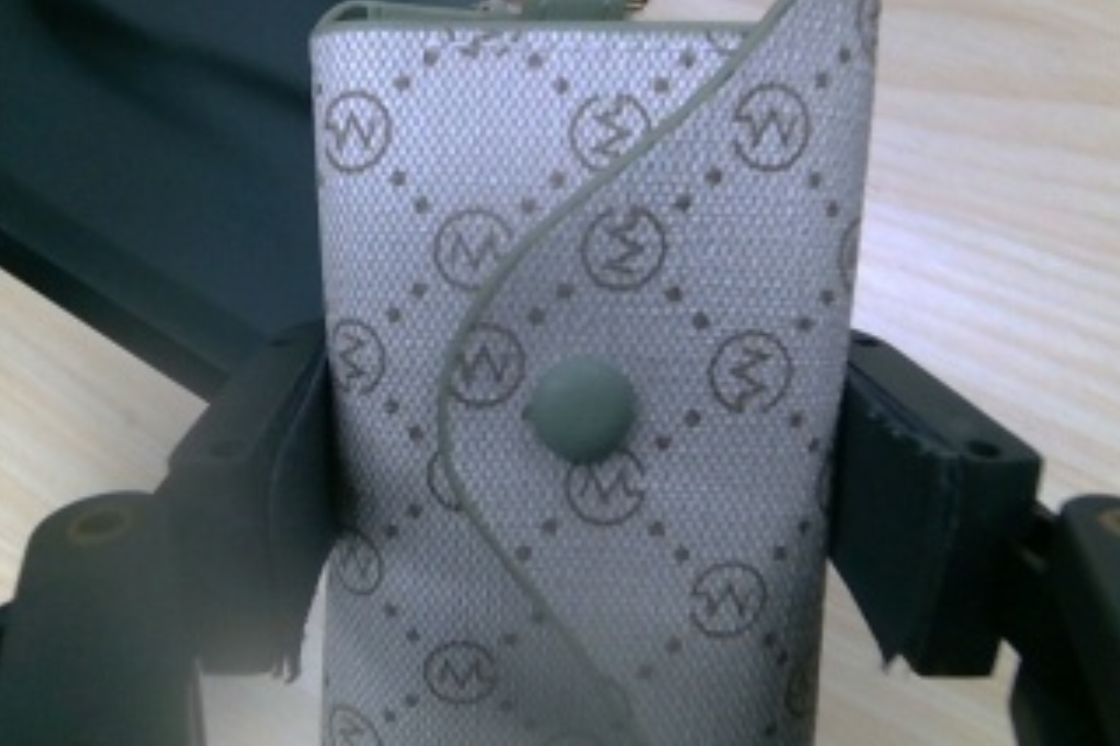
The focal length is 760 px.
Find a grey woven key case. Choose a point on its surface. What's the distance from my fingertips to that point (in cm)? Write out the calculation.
Where the fingertips would meet: pixel (555, 369), depth: about 11.2 cm
Grey woven key case: pixel (596, 380), depth: about 7.6 cm
Forward = object depth - fingertip depth = 7.6 - 11.2 = -3.6 cm
Right of the fingertips: about 0.1 cm
Down from the fingertips: about -0.1 cm
Straight-line distance = sqrt(forward^2 + right^2 + down^2) = sqrt((-3.6)^2 + 0.1^2 + (-0.1)^2) = 3.6 cm
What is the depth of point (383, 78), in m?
0.07
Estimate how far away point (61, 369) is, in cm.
27.0
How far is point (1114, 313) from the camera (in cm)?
19.2
